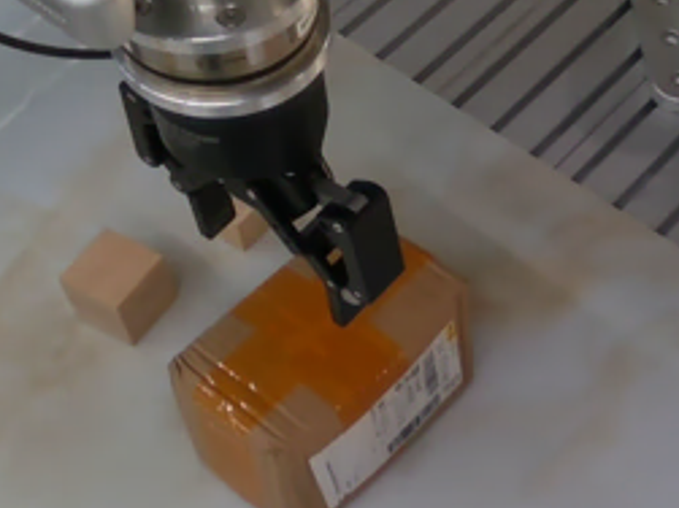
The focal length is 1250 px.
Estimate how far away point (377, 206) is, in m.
0.55
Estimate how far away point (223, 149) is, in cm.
51.5
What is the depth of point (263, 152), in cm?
52.1
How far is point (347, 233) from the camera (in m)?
0.54
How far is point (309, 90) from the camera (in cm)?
51.8
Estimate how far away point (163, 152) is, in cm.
61.8
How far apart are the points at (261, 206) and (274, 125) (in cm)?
5.8
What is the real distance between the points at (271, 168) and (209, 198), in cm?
12.0
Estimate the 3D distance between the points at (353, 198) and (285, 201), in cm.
3.8
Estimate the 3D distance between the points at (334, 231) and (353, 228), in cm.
1.1
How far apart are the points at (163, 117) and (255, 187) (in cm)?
5.7
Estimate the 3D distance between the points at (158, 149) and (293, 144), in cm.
11.8
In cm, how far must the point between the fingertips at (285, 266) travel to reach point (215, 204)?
4.8
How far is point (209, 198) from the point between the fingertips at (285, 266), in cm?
5.1
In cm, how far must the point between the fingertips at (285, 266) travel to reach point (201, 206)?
5.1
